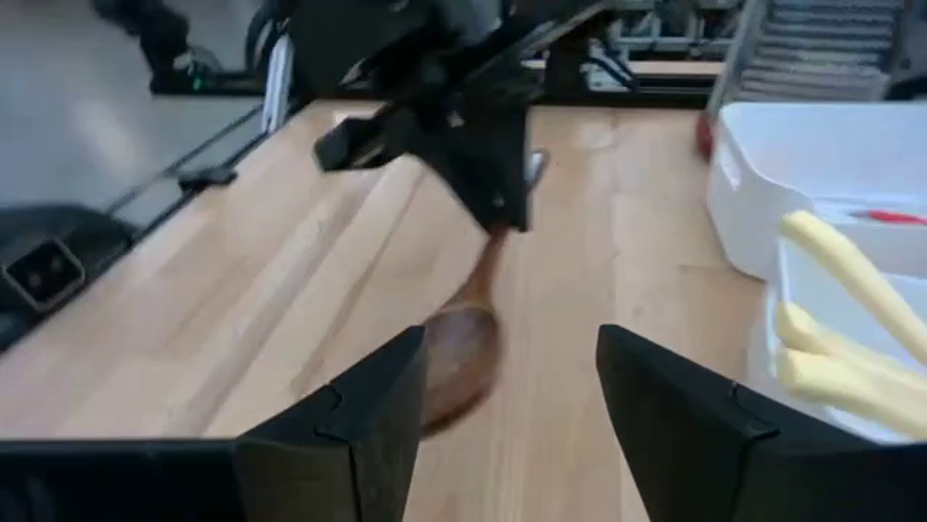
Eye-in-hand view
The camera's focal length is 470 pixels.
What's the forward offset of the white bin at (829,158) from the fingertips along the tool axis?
30.3 cm forward.
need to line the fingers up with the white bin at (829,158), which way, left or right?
That's right.
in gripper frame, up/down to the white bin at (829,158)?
Offset is 0.2 cm up.
